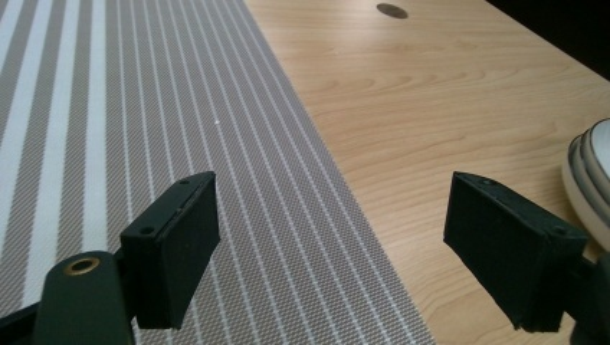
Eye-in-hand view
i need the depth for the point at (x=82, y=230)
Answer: It's about 6.6 inches away.
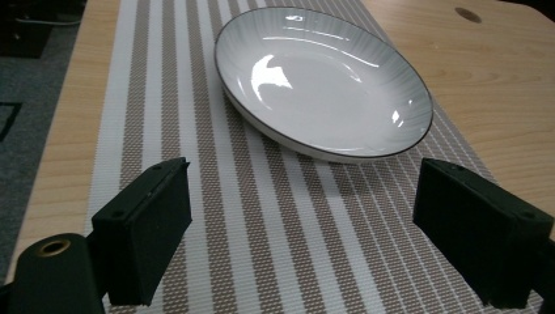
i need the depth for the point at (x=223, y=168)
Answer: It's about 7.3 inches away.
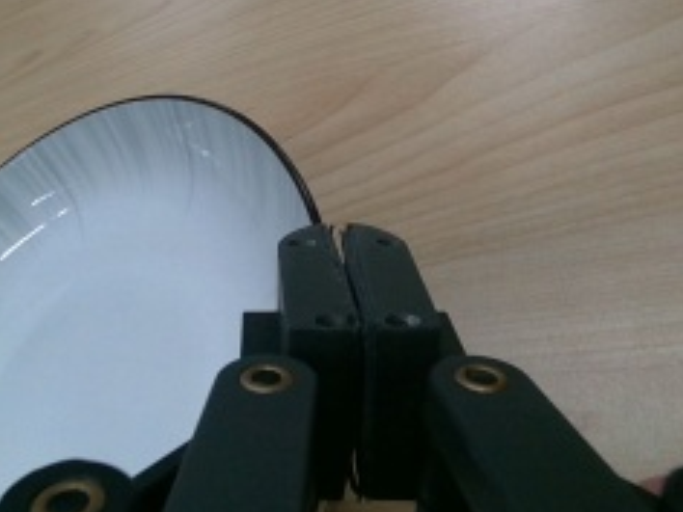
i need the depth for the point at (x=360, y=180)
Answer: It's about 8.3 inches away.
